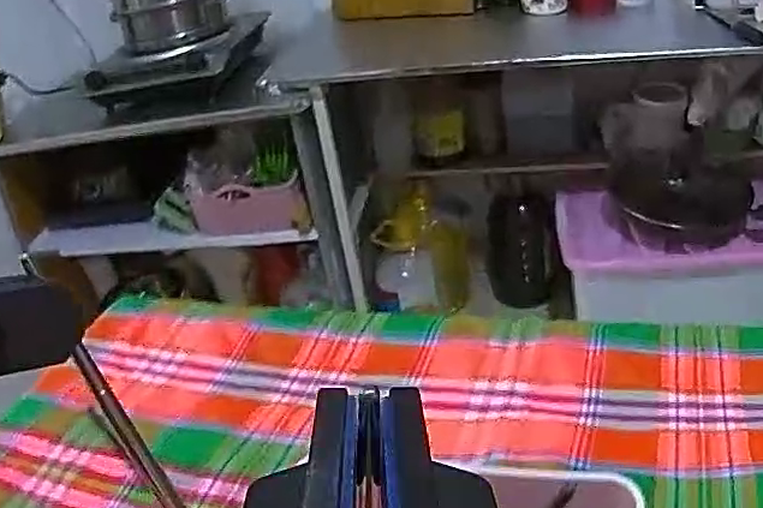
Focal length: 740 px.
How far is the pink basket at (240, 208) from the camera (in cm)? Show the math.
True size ≈ 22.7 cm
Edge pixels: (193, 213), (305, 204)
Size in pixels = √((305 - 193)² + (213 - 204)²) = 112 px
Distance from the camera = focal length · true size / size in pixels = 740 · 22.7 / 112 = 150.0 cm
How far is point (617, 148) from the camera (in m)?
1.53
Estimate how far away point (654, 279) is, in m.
1.31
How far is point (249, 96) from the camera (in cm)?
132.0
